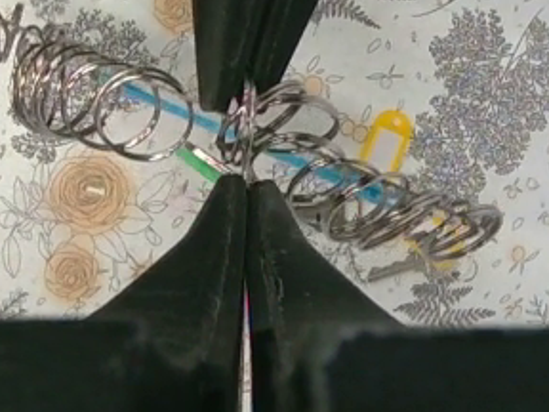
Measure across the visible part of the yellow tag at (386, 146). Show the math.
Real size ≈ 3.2 cm
Edge pixels: (378, 166), (401, 111)
Size in the image = √((401 - 378)² + (166 - 111)²) = 60 px
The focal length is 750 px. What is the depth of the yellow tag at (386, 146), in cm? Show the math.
Distance = focal length · real size / size in the image = 750 · 3.2 / 60 = 40.0 cm
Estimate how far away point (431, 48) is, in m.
0.41
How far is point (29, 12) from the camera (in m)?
0.37
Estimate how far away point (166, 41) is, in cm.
38.4
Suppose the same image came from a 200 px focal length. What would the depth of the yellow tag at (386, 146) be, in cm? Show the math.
Distance = focal length · real size / size in the image = 200 · 3.2 / 60 = 10.7 cm
